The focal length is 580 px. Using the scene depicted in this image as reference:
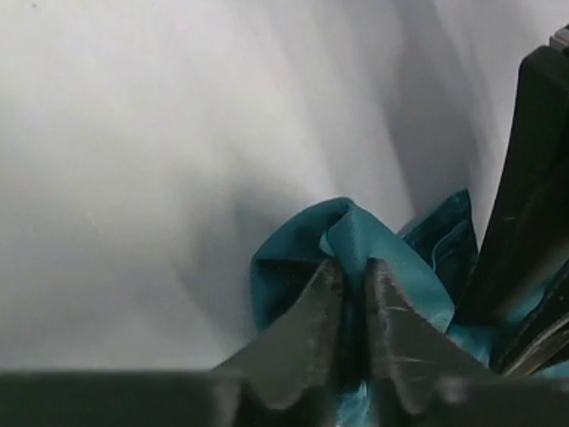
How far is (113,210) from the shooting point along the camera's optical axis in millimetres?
139

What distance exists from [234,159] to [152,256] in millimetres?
35

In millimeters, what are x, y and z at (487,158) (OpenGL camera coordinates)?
(95, 26, -262)

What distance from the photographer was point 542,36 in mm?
299

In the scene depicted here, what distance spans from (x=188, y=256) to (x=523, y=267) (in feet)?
0.398

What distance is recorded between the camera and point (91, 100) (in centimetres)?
13.4

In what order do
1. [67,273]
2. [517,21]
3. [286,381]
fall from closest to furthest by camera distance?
[286,381] < [67,273] < [517,21]

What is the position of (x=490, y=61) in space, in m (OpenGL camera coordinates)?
(0.096, 0.071, -0.260)

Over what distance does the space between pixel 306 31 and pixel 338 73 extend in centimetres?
1.9

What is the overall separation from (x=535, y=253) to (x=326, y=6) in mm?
113

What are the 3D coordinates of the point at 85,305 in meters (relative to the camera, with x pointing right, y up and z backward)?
(-0.044, -0.021, -0.137)

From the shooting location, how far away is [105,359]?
0.461ft

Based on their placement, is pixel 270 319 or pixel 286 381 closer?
pixel 286 381

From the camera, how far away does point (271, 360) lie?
85 millimetres

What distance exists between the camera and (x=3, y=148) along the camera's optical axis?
12.3cm

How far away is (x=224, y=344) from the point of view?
0.164 metres

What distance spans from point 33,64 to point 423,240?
15.0 centimetres

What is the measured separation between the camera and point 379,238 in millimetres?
163

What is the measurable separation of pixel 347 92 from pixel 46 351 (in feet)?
0.386

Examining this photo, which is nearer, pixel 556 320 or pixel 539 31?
pixel 556 320

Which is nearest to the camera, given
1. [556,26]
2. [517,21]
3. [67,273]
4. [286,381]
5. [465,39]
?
[286,381]

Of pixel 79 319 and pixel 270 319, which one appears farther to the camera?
pixel 270 319

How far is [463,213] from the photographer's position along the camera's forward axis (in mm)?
242
